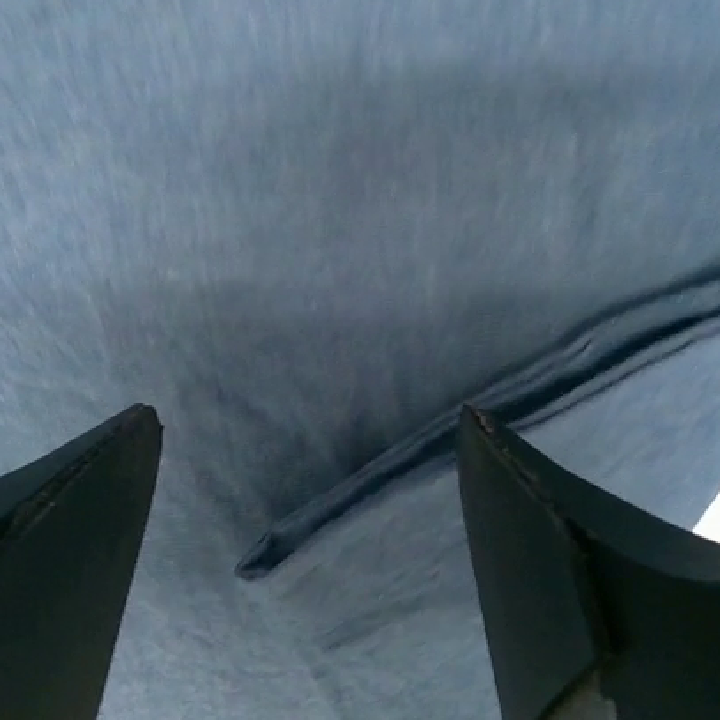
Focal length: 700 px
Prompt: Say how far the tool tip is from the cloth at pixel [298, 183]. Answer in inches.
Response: 2.0

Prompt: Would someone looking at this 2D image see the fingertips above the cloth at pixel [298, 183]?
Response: no

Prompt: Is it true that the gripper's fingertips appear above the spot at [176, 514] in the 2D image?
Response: yes

